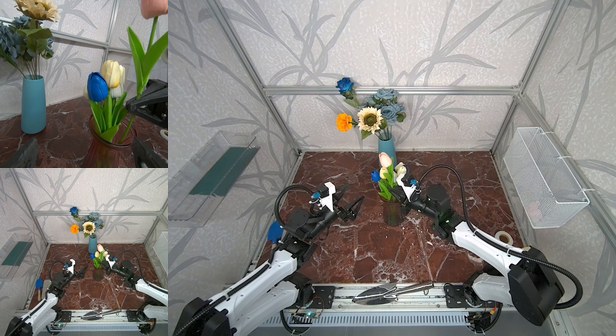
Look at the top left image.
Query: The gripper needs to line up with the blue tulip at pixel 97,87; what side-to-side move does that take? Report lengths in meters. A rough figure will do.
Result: 0.02 m right or so.
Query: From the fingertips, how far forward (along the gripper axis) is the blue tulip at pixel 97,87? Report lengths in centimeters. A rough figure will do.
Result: Roughly 7 cm.
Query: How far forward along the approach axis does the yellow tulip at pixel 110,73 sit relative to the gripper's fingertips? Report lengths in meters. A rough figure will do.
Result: 0.09 m from the fingertips.
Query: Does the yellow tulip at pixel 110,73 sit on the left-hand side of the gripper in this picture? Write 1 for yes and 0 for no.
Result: 0
